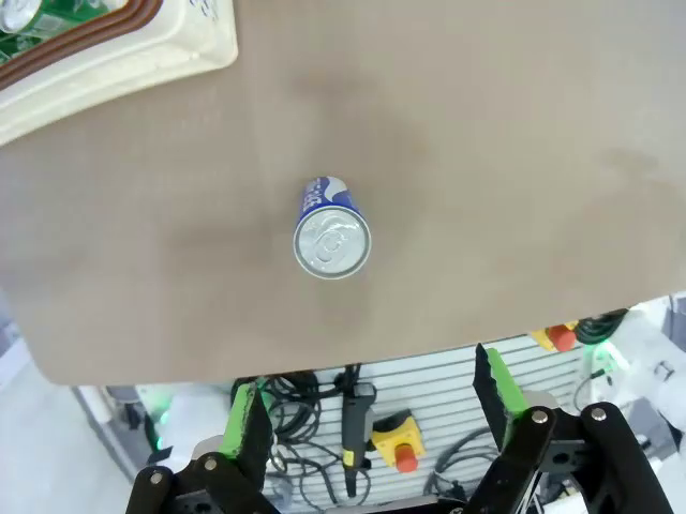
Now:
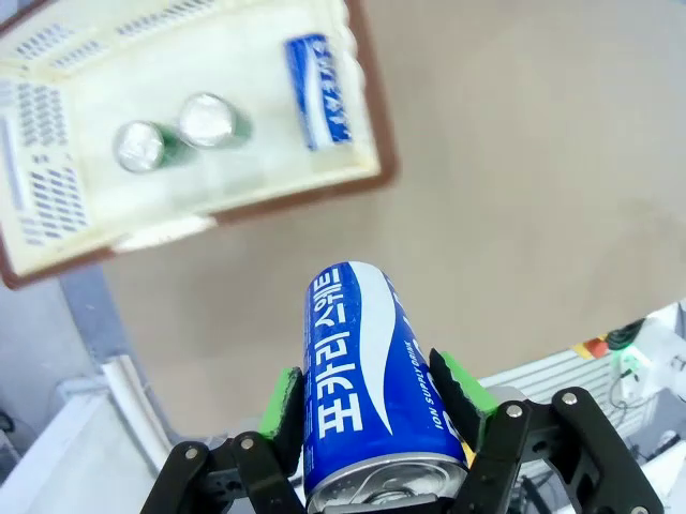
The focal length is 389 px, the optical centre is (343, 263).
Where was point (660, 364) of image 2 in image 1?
[641, 369]
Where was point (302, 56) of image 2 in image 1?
out of view
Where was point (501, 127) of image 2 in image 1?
[431, 16]
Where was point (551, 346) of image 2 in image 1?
[495, 328]
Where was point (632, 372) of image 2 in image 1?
[605, 373]
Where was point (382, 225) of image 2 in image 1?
[250, 134]
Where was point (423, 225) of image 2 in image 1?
[308, 137]
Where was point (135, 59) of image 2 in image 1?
out of view
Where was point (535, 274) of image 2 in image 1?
[475, 225]
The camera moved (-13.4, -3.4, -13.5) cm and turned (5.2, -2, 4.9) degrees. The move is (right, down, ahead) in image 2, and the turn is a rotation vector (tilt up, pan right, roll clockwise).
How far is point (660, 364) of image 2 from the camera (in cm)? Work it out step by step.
Same point in image 1: (641, 369)
Lens distortion: too large to triangulate
Depth ≈ 63.2 cm
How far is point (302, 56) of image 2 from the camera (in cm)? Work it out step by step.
Same point in image 1: out of view, so can't triangulate
Depth ≈ 38.0 cm
